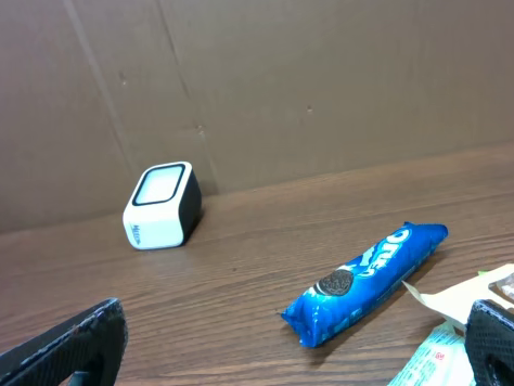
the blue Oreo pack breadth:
4.9 centimetres
